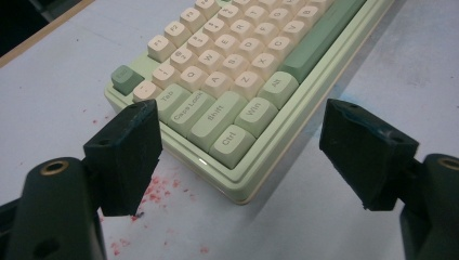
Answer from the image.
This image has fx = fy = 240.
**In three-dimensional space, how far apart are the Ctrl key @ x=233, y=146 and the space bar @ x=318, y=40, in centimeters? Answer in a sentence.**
From the Ctrl key @ x=233, y=146 to the space bar @ x=318, y=40 it is 9.4 cm.

